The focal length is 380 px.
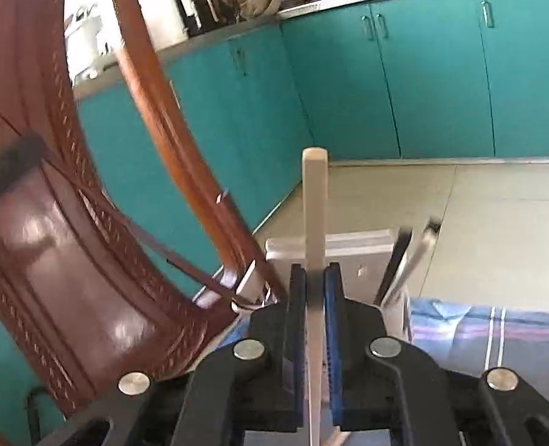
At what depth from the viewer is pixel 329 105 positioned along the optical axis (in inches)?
63.54

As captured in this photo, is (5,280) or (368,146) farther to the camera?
(368,146)

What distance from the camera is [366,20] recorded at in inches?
50.98

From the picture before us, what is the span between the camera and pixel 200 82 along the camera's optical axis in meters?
1.18

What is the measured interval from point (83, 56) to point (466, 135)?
4.731 ft

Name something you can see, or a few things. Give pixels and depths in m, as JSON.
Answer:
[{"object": "pale chopstick", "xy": [315, 206], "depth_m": 0.104}]

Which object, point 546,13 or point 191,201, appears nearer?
point 191,201

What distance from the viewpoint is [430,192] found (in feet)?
4.55

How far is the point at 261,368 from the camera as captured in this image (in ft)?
0.26

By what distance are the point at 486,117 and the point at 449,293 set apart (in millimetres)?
771

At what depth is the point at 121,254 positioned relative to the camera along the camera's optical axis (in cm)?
35.6

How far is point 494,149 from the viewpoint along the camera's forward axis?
4.390 feet

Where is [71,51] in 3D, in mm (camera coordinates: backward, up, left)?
(-941, 495, 638)

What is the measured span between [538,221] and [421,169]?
0.61 meters

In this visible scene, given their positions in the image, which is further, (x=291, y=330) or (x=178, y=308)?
(x=178, y=308)

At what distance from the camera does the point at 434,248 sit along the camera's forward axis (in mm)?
1138

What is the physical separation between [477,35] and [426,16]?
20.7 cm

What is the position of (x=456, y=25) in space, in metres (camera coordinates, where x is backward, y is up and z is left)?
(-1.120, 0.718, -0.658)
